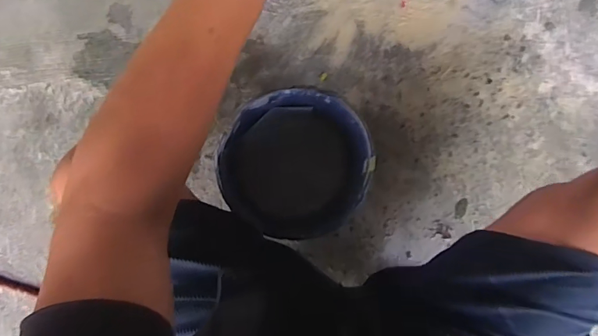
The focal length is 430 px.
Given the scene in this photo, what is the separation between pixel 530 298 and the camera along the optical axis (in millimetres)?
543

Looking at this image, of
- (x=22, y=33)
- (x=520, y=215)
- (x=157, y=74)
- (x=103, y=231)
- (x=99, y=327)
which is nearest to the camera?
(x=99, y=327)

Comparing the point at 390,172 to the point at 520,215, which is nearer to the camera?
the point at 520,215

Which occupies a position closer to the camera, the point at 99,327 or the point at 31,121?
the point at 99,327

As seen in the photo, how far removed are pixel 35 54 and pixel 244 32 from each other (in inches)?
26.67

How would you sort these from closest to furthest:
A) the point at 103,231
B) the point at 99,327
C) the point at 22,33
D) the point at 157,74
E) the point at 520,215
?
the point at 99,327, the point at 103,231, the point at 157,74, the point at 520,215, the point at 22,33

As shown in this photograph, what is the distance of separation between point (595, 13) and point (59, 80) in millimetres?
1063

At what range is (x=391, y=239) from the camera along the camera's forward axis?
2.823 feet

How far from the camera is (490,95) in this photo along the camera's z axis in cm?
85.9

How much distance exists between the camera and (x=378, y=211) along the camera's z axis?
0.860 metres

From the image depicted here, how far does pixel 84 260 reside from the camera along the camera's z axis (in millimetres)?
258

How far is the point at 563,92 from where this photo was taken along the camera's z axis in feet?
2.830

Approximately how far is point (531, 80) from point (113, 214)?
852 mm

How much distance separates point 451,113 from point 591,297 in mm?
428

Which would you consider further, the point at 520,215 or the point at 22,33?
the point at 22,33

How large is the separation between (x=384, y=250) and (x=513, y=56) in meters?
0.463

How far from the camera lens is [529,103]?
85.7cm

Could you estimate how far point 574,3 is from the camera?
0.861 metres

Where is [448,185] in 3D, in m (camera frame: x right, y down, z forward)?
(0.297, 0.034, 0.863)

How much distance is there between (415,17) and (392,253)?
467 millimetres

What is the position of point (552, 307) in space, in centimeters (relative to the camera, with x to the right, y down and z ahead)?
(31.3, 17.2, 54.0)

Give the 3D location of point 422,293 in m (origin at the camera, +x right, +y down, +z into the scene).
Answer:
(0.163, 0.166, 0.575)

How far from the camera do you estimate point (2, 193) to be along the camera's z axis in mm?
828
